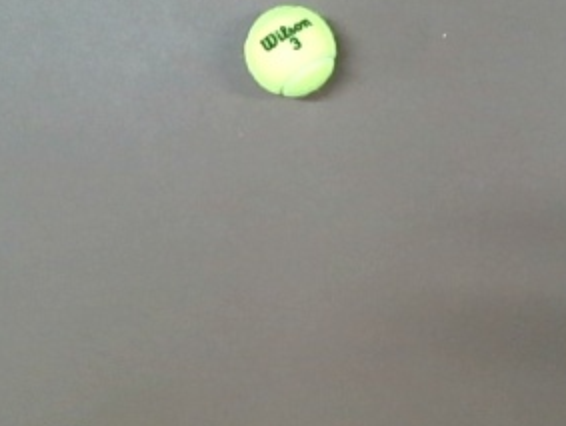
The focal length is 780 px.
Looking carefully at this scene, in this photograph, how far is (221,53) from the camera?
63.4cm

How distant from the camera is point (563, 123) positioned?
61.3 cm

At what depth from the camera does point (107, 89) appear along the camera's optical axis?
64.8cm

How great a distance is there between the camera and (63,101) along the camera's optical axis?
65.3cm

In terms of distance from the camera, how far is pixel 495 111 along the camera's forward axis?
0.62 meters

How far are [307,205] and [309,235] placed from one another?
2.5cm

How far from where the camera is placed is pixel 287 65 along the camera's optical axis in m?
0.57

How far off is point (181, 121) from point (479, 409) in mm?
349

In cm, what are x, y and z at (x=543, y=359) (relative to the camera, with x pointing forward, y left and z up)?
(64.3, -22.1, -12.4)

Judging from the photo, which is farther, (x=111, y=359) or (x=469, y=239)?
(x=111, y=359)

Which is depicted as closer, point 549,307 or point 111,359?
point 549,307

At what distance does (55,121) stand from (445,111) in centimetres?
32.0

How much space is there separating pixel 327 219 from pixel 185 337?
15.7 centimetres

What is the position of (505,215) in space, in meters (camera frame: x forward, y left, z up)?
(0.629, -0.184, -0.002)

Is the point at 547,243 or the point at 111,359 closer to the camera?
the point at 547,243

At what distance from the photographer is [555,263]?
2.068 ft

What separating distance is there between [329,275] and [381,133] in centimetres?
12.6

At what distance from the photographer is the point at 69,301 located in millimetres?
678

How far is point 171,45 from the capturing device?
0.64 metres

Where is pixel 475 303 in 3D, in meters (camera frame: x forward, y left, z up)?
(0.642, -0.162, -0.076)

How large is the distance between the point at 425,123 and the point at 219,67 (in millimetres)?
174
